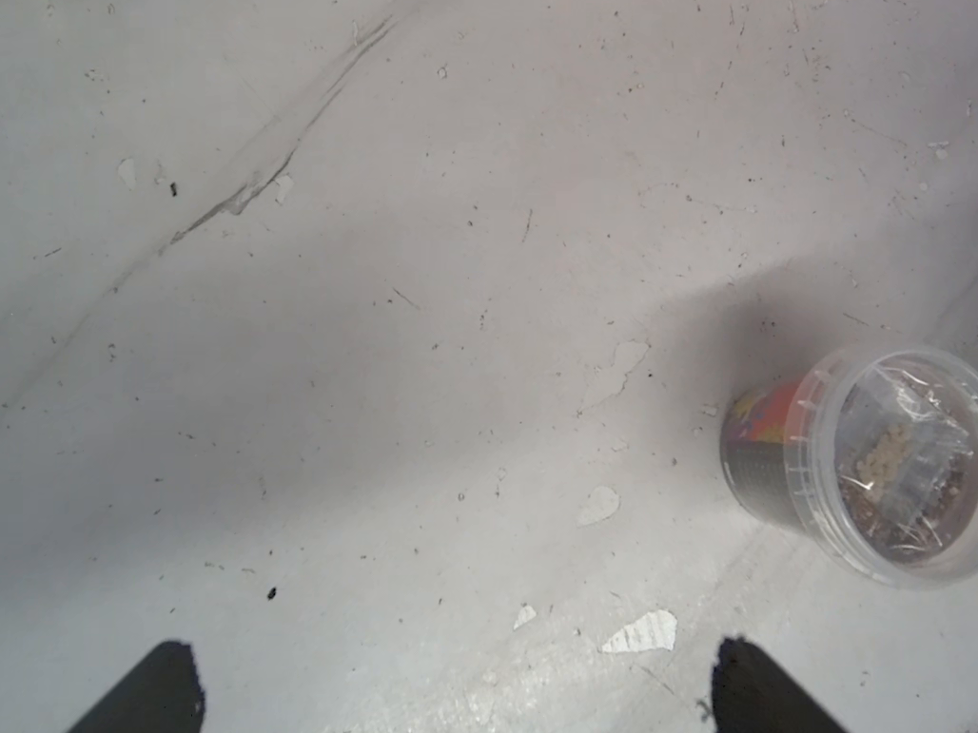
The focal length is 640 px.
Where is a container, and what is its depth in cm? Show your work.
Location: (870, 453)
Edge pixels: (826, 551), (936, 351)
Apparent size = √((936 − 826)² + (551 − 351)²) = 228 px
Actual size ≈ 6.7 cm
Depth = focal length × actual size ÷ apparent size = 640 × 6.7 ÷ 228 = 18.8 cm
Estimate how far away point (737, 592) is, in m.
0.244
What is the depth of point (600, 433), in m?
0.245
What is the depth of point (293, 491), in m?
0.227
